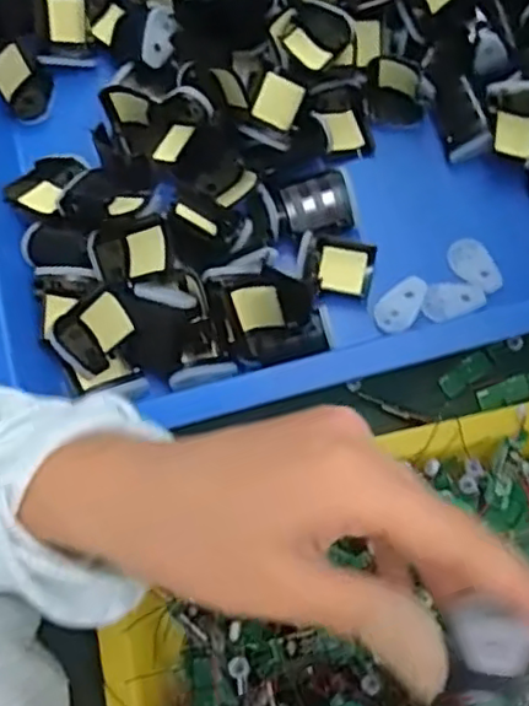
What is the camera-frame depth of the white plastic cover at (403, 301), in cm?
40.9
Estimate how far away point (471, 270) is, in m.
0.416
